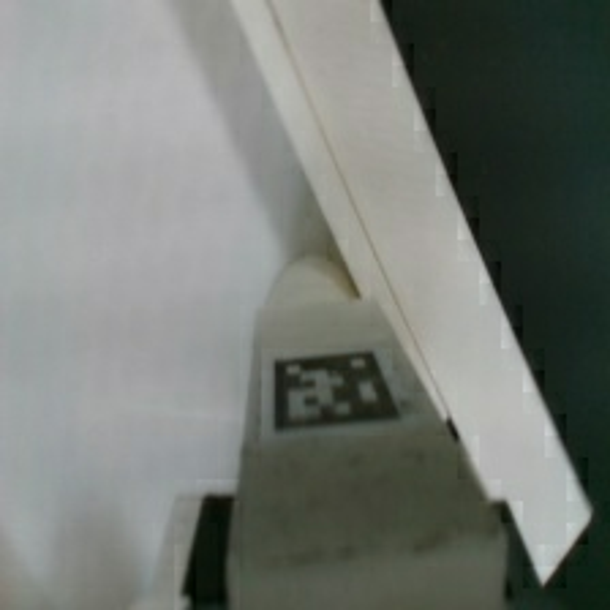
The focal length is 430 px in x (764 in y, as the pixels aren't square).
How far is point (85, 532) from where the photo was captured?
0.493 feet

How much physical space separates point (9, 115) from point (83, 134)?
0.074 feet

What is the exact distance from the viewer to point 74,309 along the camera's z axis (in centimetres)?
14.0

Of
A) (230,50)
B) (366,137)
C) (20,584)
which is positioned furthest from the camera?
(20,584)

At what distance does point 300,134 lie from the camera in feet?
0.353

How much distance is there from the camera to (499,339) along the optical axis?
0.115 meters

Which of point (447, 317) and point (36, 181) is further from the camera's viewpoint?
point (36, 181)

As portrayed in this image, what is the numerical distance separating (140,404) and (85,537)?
3.5cm

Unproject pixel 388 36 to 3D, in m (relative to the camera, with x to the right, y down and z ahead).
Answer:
(0.019, -0.036, 0.104)

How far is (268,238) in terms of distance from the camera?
0.137 meters

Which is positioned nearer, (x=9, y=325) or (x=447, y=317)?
(x=447, y=317)

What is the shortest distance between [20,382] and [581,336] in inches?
7.35

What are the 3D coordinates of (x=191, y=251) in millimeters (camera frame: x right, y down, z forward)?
(-38, -9, 138)

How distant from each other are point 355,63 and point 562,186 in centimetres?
7.7

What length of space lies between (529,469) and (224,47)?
0.364 feet

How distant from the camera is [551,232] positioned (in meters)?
0.139

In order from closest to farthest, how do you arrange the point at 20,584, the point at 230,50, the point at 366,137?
1. the point at 366,137
2. the point at 230,50
3. the point at 20,584

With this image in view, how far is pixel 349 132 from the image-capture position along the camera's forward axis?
0.353 feet

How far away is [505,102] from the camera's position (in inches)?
5.28

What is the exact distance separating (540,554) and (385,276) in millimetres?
64

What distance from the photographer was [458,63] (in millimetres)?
132

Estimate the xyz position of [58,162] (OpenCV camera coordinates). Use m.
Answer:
(-0.078, -0.024, 0.134)

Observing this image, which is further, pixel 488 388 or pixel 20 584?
pixel 20 584
